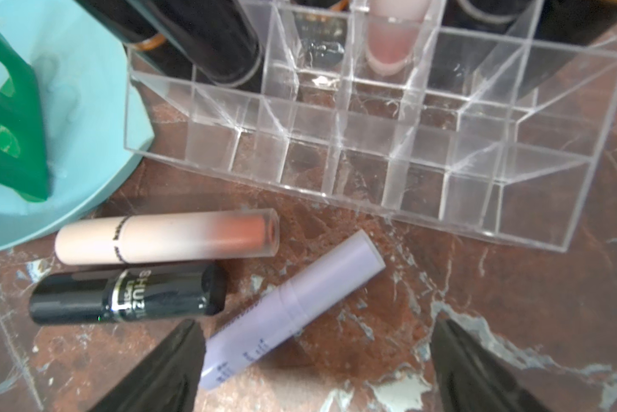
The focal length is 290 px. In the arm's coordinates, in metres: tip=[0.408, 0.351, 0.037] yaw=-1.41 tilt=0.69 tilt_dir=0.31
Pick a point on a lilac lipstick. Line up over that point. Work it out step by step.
Lilac lipstick: at (293, 304)
Where the gripper would land: (322, 318)
Offset right in the picture ≈ -0.010 m
Offset up in the picture ≈ 0.005 m
Picture right, in the arm's axes = (cos(yaw), sin(yaw)) = (cos(-1.41), sin(-1.41)) = (0.160, -0.987)
Picture up, in the arm's axes = (-sin(yaw), cos(yaw)) = (0.987, 0.160)
Move = offset right · picture right + offset up · picture up = -0.010 · (0.160, -0.987) + 0.005 · (0.987, 0.160) = (0.003, 0.011) m
Goal = tip + move = (0.408, 0.351) + (0.003, 0.011) = (0.411, 0.362) m
Distance to move = √(0.003² + 0.011²) = 0.011 m
Lined up already (within 0.02 m)? 0.011 < 0.02, so yes
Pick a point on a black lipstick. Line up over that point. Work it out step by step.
Black lipstick: at (126, 297)
Where the gripper would land: (322, 318)
Offset right in the picture ≈ -0.075 m
Offset up in the picture ≈ 0.006 m
Picture right, in the arm's axes = (cos(yaw), sin(yaw)) = (cos(-1.41), sin(-1.41)) = (0.160, -0.987)
Picture up, in the arm's axes = (-sin(yaw), cos(yaw)) = (0.987, 0.160)
Move = offset right · picture right + offset up · picture up = -0.075 · (0.160, -0.987) + 0.006 · (0.987, 0.160) = (-0.006, 0.075) m
Goal = tip + move = (0.408, 0.351) + (-0.006, 0.075) = (0.402, 0.426) m
Distance to move = √((-0.006)² + 0.075²) = 0.075 m
Lined up already (within 0.02 m)? 0.075 ≥ 0.02, so no
